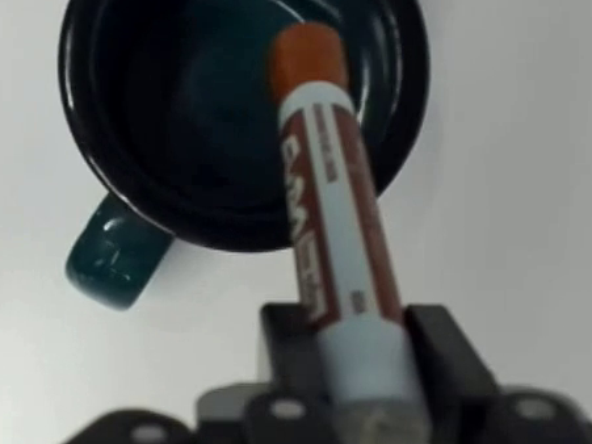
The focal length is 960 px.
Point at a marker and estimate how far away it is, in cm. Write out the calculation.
Location: (348, 287)
Opposite edges: (295, 255), (384, 235)
Apparent size = √((384 − 295)² + (255 − 235)²) = 91 px
Physical size ≈ 1.7 cm
Depth = focal length × physical size / apparent size = 960 × 1.7 / 91 = 17.9 cm
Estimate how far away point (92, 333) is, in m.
0.363
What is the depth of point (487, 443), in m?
0.125
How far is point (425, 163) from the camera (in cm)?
35.7
